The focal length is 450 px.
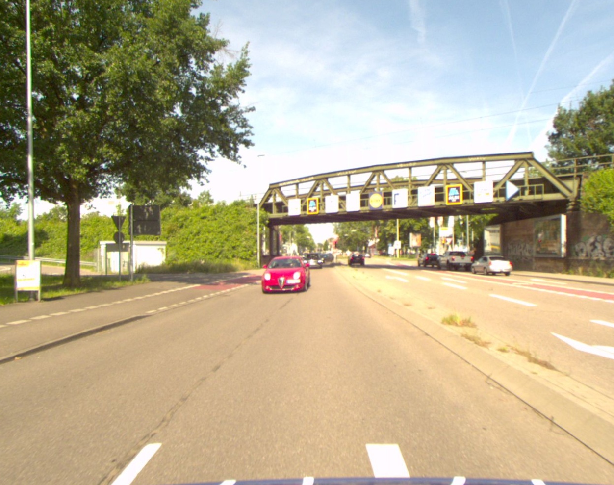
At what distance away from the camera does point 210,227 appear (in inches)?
1718

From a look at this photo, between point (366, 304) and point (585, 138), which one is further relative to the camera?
point (585, 138)

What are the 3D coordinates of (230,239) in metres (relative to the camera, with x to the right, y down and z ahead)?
(-7.01, -0.24, 40.83)

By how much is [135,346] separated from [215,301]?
7.96m

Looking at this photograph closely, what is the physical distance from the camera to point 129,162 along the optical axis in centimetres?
2038

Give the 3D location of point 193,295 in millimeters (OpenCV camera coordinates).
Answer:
(-4435, 2099, 17425)

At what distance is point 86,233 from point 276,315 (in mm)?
52434

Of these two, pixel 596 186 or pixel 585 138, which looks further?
pixel 585 138

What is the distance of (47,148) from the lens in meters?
17.1

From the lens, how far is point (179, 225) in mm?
47123

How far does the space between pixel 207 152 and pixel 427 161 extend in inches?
778

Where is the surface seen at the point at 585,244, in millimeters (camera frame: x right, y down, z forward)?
(17048, 135, 27295)

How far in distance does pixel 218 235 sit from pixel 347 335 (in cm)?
3421

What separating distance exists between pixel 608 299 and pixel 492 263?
15109 millimetres

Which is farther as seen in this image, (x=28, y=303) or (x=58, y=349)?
(x=28, y=303)

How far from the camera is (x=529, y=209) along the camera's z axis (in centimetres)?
3718

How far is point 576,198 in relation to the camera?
96.2ft

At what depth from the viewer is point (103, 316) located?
1186cm

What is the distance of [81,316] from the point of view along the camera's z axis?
1178cm

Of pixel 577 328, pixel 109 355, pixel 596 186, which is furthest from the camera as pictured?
pixel 596 186

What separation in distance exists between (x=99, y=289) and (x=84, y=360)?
12.4 meters

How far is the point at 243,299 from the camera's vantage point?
1621cm

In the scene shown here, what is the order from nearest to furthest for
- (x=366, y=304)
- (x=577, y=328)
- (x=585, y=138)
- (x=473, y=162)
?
1. (x=577, y=328)
2. (x=366, y=304)
3. (x=473, y=162)
4. (x=585, y=138)
